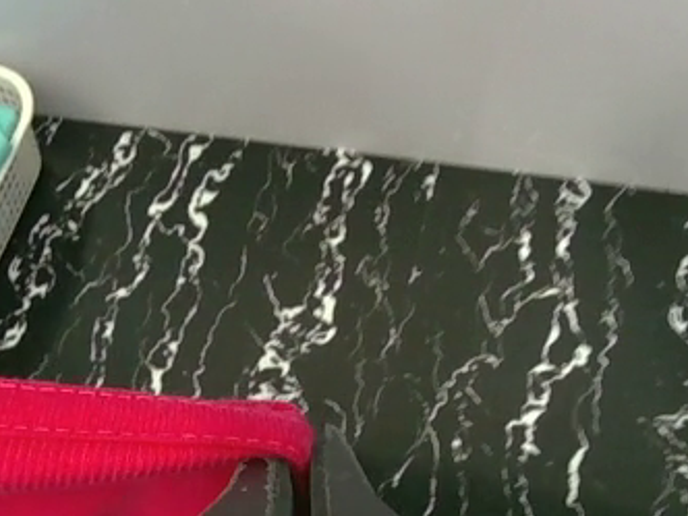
In this image, the depth of the point at column 351, row 396 is roughly 67.3cm.
From the viewpoint of this photo, the point at column 400, row 349 is 69.4cm away.
The distance between the camera and the point at column 293, row 255 comes out to 75.7cm.
Measured from the camera, the point at column 409, row 202 is 78.2cm away.
